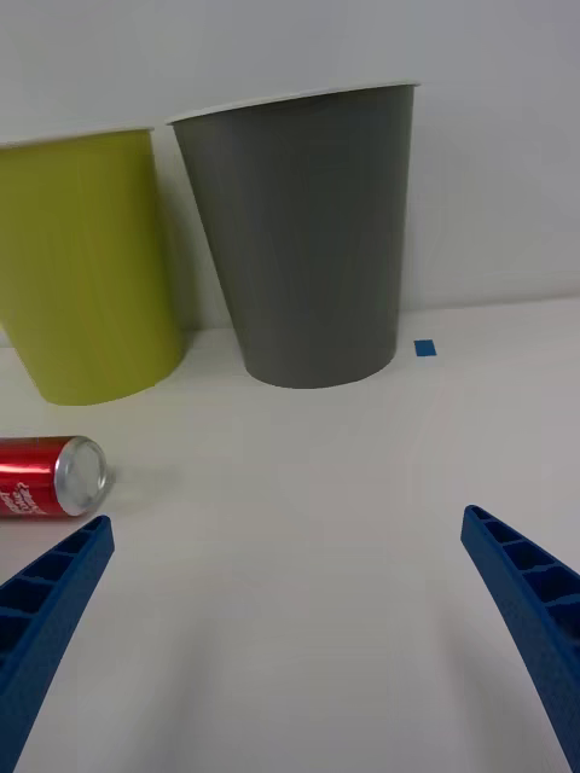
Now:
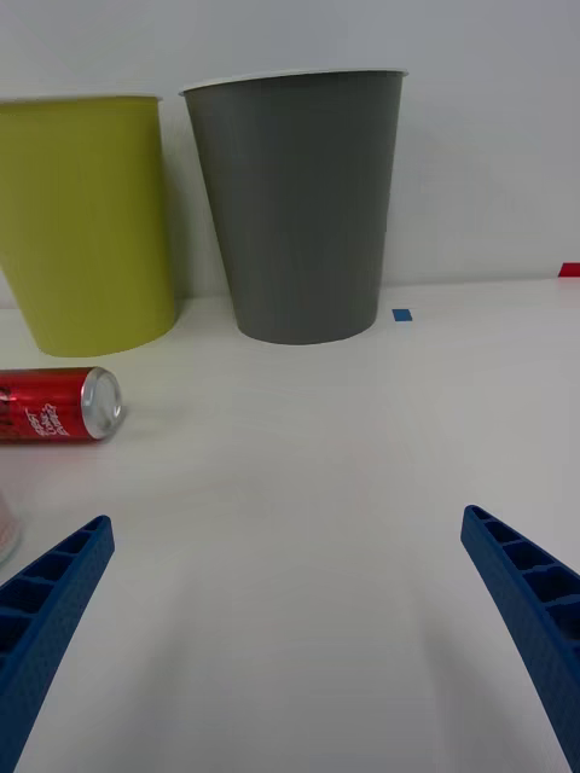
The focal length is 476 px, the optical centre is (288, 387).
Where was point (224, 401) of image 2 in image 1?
[220, 464]
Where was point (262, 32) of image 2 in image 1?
[261, 47]
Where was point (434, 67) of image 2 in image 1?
[454, 71]
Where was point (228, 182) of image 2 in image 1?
[222, 219]
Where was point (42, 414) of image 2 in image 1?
[16, 494]
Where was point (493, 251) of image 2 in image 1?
[529, 270]
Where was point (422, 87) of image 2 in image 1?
[441, 95]
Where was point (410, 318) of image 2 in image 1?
[433, 351]
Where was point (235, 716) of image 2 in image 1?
out of view
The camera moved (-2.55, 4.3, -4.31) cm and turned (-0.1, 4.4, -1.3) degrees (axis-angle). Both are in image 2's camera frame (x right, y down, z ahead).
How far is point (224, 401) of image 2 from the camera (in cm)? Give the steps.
Same point in image 1: (220, 464)
Lens distortion: small
Corrected for the turn = (220, 464) rotated by (0.1, -4.4, 1.3) degrees = (180, 462)
Shift in y = 462 - 401 = 61 px
Pixels from centre = 462 - 387 = 75 px
Depth = (focal length * move down - pixels from centre * move ahead) / shift = (476 * 4.3 - 75 * (-4.31)) / 61 = (2046.8 - (-323.25)) / 61 = 2370.05 / 61 = 38.9 cm
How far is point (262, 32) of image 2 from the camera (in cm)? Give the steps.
Same point in image 1: (261, 47)
Lens distortion: too large to triangulate
Depth ≈ 47.6 cm
